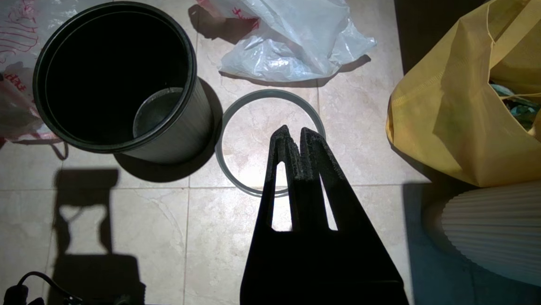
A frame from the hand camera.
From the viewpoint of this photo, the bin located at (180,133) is 0.533 m away.
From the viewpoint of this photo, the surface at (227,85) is 0.743 m away.
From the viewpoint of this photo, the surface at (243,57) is 0.691 m away.
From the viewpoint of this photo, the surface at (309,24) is 0.615 m away.
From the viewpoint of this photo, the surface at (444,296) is 0.624 m away.
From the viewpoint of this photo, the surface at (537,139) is 0.361 m away.
